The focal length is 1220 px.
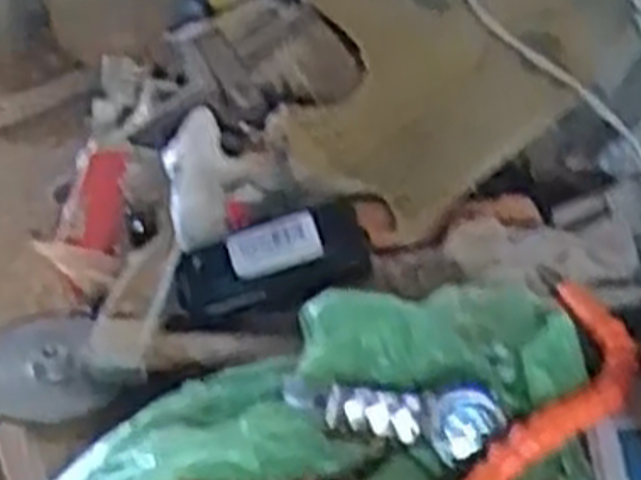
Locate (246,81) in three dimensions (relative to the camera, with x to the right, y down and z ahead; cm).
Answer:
(-5.5, -11.5, 90.1)

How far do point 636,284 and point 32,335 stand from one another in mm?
338

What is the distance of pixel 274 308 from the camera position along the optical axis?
67.7 centimetres

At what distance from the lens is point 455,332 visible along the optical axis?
59.4cm

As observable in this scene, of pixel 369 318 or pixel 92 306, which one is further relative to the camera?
pixel 92 306

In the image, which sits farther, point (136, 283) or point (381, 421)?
point (136, 283)

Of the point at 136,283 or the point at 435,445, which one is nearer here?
the point at 435,445

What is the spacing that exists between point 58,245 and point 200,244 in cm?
9.1

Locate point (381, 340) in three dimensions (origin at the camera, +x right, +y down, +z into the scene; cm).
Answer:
(2.9, 4.9, 59.0)

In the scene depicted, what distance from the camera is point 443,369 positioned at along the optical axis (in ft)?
1.93

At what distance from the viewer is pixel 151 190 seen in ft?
2.57

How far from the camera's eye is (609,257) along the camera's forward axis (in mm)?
695

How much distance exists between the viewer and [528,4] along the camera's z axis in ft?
2.93

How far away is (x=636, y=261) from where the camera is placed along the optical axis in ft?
2.28

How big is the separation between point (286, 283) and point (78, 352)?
12.1 centimetres

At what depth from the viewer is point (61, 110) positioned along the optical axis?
3.303 feet

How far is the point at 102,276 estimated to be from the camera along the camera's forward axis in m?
0.72

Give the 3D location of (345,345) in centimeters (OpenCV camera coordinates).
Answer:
(1.2, 5.1, 58.9)

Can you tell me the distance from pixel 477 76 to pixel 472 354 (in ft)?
0.79

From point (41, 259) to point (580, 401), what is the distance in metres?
0.34

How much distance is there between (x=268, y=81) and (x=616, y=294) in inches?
13.16
